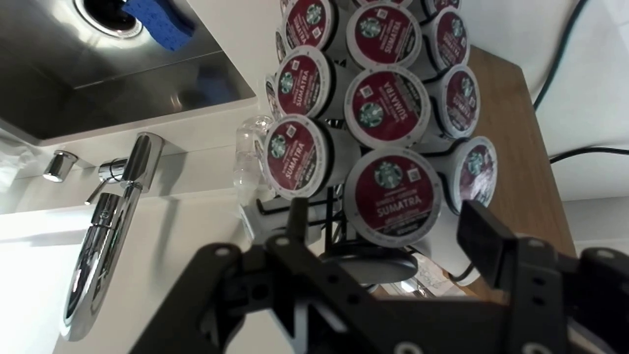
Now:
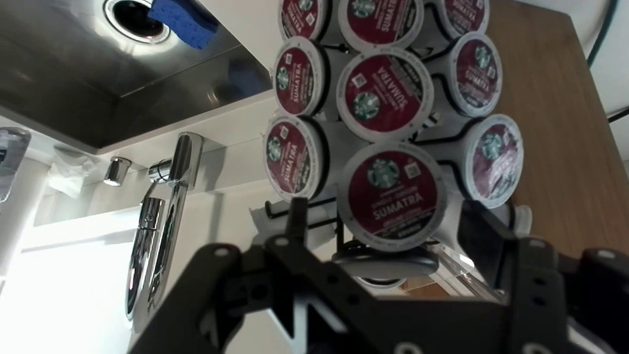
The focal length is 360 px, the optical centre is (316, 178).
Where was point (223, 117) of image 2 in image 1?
[189, 121]
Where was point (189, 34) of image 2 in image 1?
[163, 34]
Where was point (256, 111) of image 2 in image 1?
[224, 119]
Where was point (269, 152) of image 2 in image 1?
[271, 149]
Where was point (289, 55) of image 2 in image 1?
[296, 61]
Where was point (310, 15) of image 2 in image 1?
[317, 29]
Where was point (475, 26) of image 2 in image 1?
[459, 61]
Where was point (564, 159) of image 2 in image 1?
[514, 190]
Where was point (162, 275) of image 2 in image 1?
[104, 279]
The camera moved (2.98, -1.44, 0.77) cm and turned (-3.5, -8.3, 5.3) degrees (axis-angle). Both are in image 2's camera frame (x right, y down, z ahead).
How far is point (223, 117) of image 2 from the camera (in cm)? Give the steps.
Match in image 1: (189, 121)
Lens distortion: small
Without the rotation = (189, 121) rotated by (3.5, 8.3, -5.3) degrees = (239, 110)
Parallax in x = 239 - 223 = 16 px
Pixels from centre = 239 - 316 = -77 px
Depth = (focal length * move right - pixels from centre * move ahead) / parallax = (360 * 2.98 - (-77) * 0.77) / 16 = (1072.8 - (-59.29)) / 16 = 1132.09 / 16 = 70.8 cm
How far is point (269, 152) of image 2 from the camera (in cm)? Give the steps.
Match in image 1: (271, 149)
Lens distortion: small
Without the rotation = (271, 149) rotated by (3.5, 8.3, -5.3) degrees = (320, 129)
Parallax in x = 320 - 269 = 51 px
Pixels from centre = 320 - 316 = 4 px
Depth = (focal length * move right - pixels from centre * move ahead) / parallax = (360 * 2.98 - 4 * 0.77) / 51 = (1072.8 - 3.08) / 51 = 1069.72 / 51 = 21.0 cm
